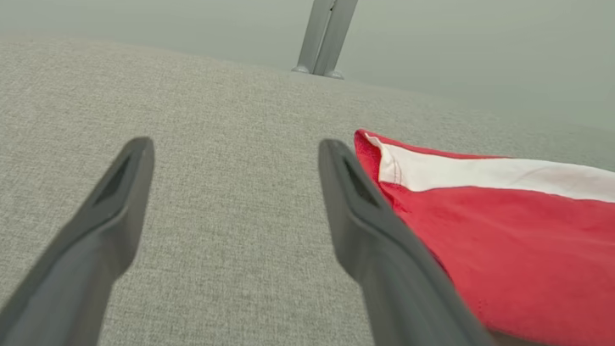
What's the camera depth reading for the spot at (522, 228)? Report lengths in cm.

28.0 centimetres.

How far is the spot at (312, 91) from where the picture was taken? Report lengths in cm.

I'd say 41.2 centimetres.

Depth-wise, the spot at (392, 325) or the spot at (441, 209): which comes first?

Should be the spot at (392, 325).

What depth does the camera see the spot at (75, 263) at? Report lengths in cm.

I'd say 6.5 centimetres.

How much is the distance from the spot at (107, 136) to the spot at (276, 170)? Report lengths in cm.

12.1 centimetres or so.

what's the real distance the spot at (522, 228) to the spot at (312, 91)
Report lengths in cm.

I get 21.2 centimetres.

